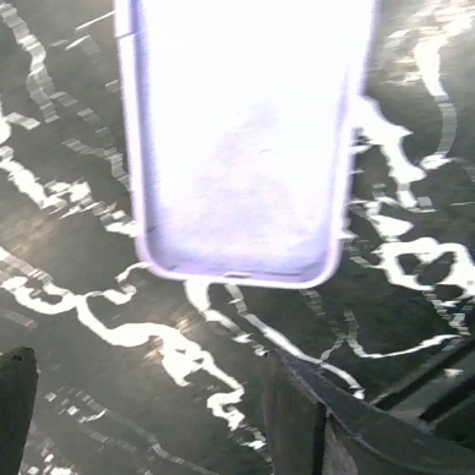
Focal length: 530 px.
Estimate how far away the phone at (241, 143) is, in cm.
18.5
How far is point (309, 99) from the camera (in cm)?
17.6
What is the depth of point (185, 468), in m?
0.287
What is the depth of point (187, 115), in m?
0.186
